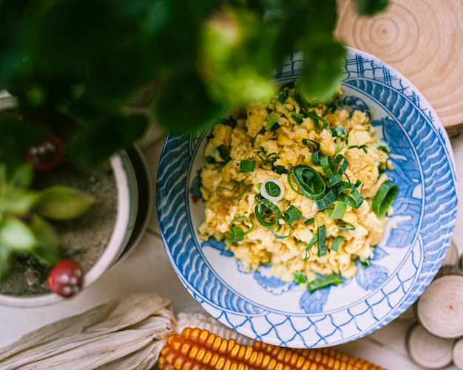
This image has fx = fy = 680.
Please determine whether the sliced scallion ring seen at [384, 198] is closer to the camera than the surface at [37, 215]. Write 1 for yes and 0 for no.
0
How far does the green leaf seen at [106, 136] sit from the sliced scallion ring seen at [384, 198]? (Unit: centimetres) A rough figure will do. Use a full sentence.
The direct distance between the sliced scallion ring seen at [384, 198] and the green leaf seen at [106, 136] works out to 23 centimetres.
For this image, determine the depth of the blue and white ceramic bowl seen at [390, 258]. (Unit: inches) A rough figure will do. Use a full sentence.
The blue and white ceramic bowl seen at [390, 258] lies at roughly 19 inches from the camera.
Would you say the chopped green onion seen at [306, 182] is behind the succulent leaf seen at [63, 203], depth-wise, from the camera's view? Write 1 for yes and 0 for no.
1
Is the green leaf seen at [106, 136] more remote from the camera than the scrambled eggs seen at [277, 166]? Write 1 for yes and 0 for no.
0
